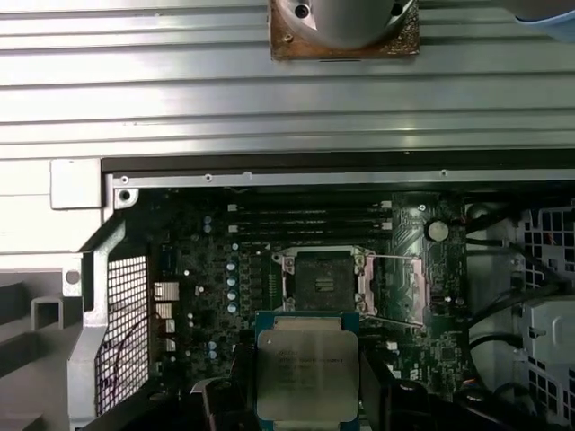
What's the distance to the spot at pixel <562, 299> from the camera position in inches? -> 11.1 in
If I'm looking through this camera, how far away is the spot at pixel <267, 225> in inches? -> 14.0 in
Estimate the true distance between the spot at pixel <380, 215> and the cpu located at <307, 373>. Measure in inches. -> 9.0 in
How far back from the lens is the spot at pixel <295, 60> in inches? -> 15.1 in
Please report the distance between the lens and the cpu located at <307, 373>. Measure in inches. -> 5.9 in
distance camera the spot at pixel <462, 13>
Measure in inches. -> 15.1 in
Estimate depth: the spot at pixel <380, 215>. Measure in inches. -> 13.8 in
